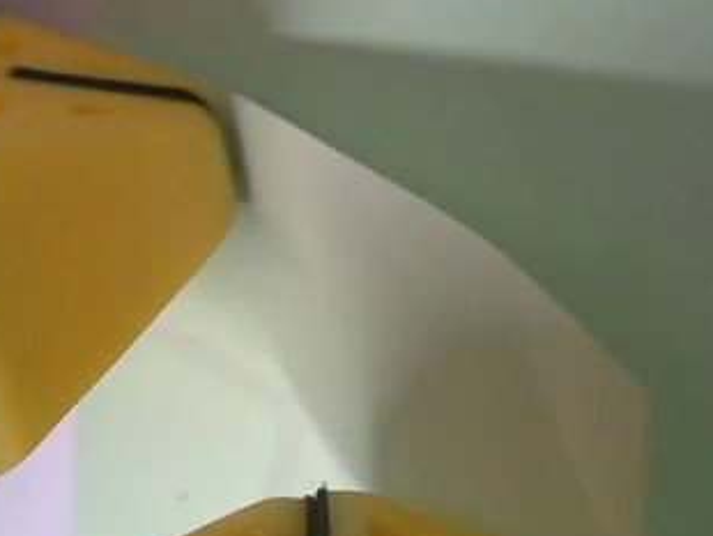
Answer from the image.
Q1. please estimate depth for the spot at pixel (307, 173)
Report lengths in millimetres.
A1. roughly 109mm

Q2. the depth at the spot at pixel (376, 125), in millimetres?
A2. roughly 102mm

Q3. What's the distance to the spot at pixel (320, 226) from the camera position, in millimetres?
A3. roughly 110mm

Q4. How far is the spot at pixel (242, 445) from where the picture was taken, in millimetres?
A4. roughly 126mm

Q5. Please report the distance between the lens and the spot at pixel (380, 406). Report lengths in millimetres.
A5. roughly 112mm

Q6. camera to the spot at pixel (426, 10) distance pls
Report lengths in millimetres.
A6. roughly 95mm

